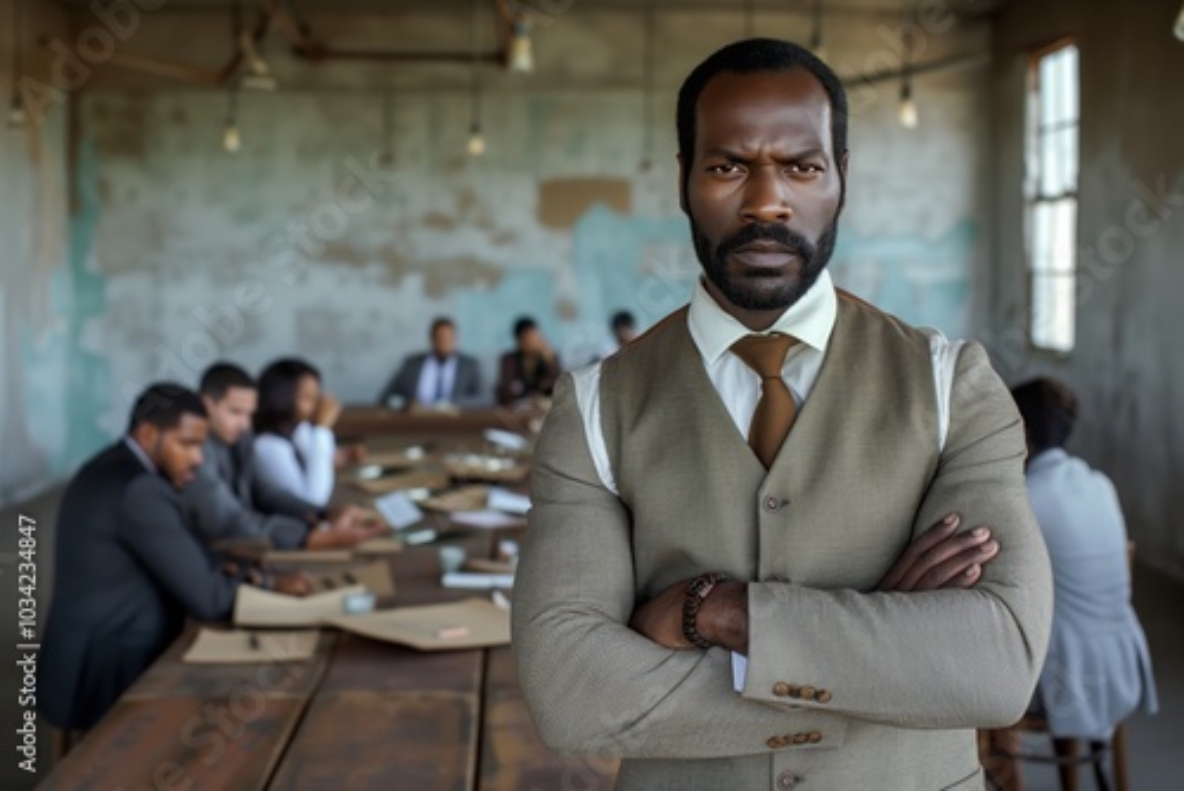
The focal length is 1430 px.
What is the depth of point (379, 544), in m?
4.137
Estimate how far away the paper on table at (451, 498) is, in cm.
494.5
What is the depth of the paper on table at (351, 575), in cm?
367.9
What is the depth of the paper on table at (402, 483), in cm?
551.2
